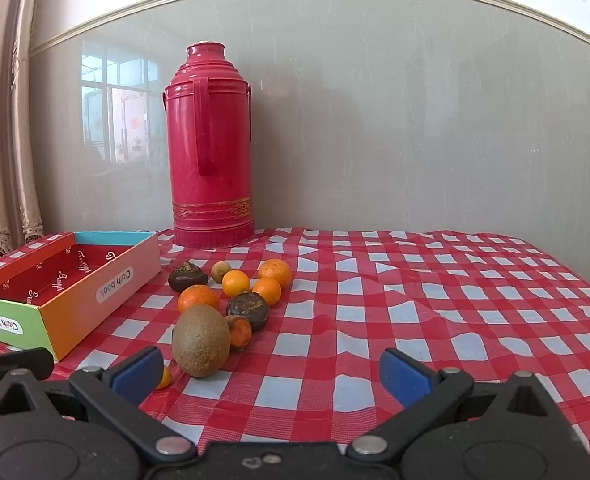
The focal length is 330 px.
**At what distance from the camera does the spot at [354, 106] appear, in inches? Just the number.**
23.9

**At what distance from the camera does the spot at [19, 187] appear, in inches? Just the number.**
25.1

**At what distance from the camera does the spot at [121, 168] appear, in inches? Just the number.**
26.9

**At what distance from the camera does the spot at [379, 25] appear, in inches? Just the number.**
21.8

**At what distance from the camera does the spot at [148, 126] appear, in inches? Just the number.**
25.7

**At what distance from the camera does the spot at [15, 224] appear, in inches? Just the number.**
25.5

